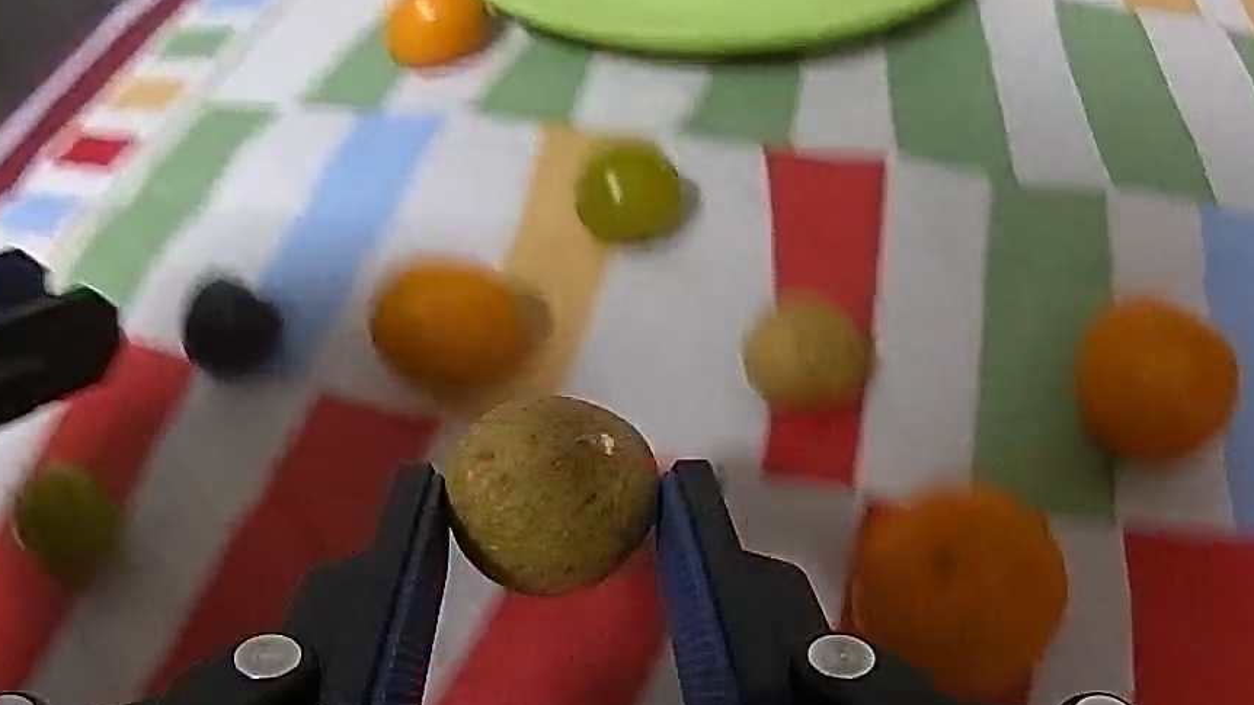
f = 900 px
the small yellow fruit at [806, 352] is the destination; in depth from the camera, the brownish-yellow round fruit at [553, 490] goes farther
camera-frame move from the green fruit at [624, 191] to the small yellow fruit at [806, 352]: 3.6 cm right, 3.7 cm down and 4.4 cm back
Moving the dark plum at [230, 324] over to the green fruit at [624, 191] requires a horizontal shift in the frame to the right.
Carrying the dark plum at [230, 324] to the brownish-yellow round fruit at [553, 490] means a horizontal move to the right in the frame.
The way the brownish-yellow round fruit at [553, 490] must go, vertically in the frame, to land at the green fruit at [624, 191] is up.
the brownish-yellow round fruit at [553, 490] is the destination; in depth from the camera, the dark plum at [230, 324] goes closer
